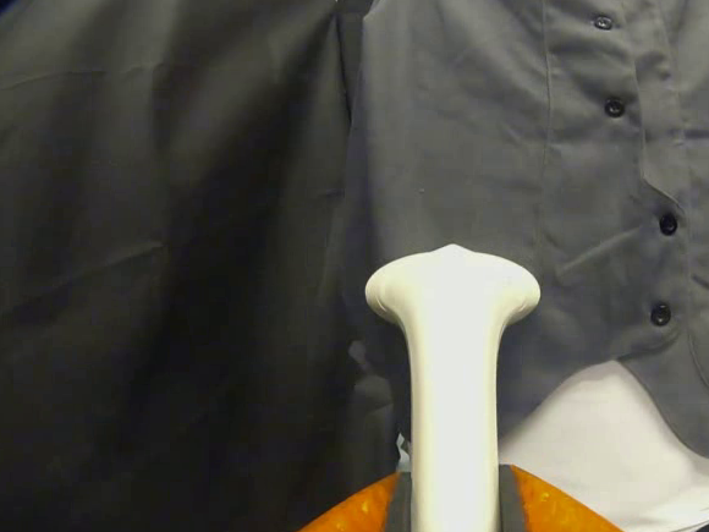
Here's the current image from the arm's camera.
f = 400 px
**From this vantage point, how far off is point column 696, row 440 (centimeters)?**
20.1 centimeters, roughly.

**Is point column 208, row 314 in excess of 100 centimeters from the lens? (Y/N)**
N

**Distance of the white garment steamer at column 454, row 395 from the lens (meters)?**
0.135 meters, roughly.

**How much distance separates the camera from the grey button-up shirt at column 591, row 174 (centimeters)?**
Somewhere near 25.4 centimeters.

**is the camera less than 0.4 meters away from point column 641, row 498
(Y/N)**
Y

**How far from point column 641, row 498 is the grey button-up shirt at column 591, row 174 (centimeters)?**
About 31.7 centimeters apart.

